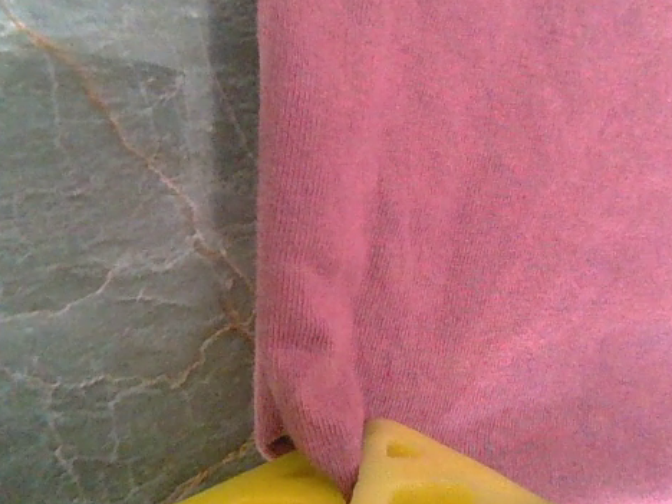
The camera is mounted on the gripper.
### Estimate how far from the lens the spot at (306, 425) is. Report lengths in cm. Answer in a sentence.
The spot at (306, 425) sits about 7.8 cm away.

### What is the distance between the spot at (501, 364) and the spot at (411, 299), measured point to point? Report lengths in cm. Tell me briefly.
Estimated: 2.4 cm.

### Quick one: depth of the spot at (501, 364)? Report lengths in cm. Tell me briefly.
10.1 cm, roughly.

### Straight-line distance, the spot at (230, 293) to the spot at (306, 425)? Report lengths in cm. Answer in a sentence.
My estimate is 2.3 cm.

### how far away is the spot at (233, 236) from the camera in this shot
Report lengths in cm. Tell me briefly.
Around 8.6 cm.

